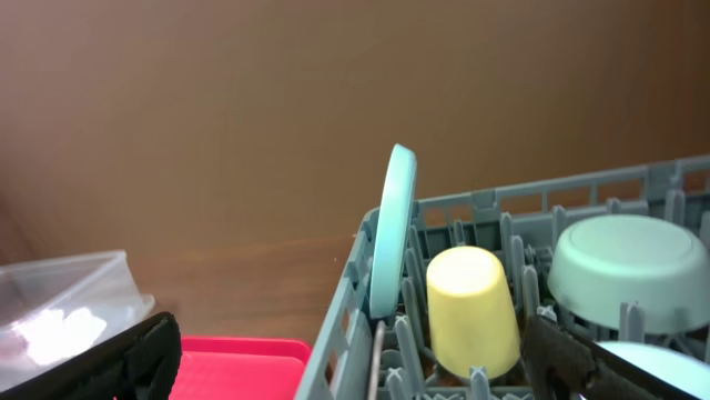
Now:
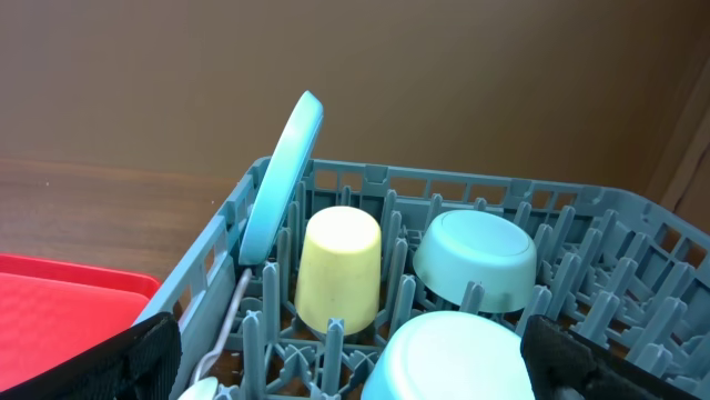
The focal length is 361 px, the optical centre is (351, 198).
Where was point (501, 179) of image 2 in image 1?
[633, 170]
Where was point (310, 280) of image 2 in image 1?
[442, 327]
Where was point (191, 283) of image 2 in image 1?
[334, 347]
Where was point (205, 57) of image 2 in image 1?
[302, 133]
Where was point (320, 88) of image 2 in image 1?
[410, 125]
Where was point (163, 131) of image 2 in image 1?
[282, 205]
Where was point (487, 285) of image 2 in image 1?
[647, 303]
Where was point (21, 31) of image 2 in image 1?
[171, 156]
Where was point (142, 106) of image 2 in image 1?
[261, 188]
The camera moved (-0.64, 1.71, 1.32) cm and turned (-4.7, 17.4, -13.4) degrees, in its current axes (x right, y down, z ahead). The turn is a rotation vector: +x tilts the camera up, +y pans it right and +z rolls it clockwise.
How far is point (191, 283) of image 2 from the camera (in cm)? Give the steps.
Match in image 1: (334, 347)
Lens distortion: small
With the camera's turn undone = (334, 347) rotated by (4.7, -17.4, 13.4) degrees = (189, 302)
Disparity in y = 302 - 283 = 19 px
Pixels from centre = 302 - 198 = 104 px
Depth = (focal length * move down - pixels from centre * move ahead) / disparity = (361 * 1.71 - 104 * 1.32) / 19 = (617.31 - 137.28) / 19 = 480.03 / 19 = 25.3 cm
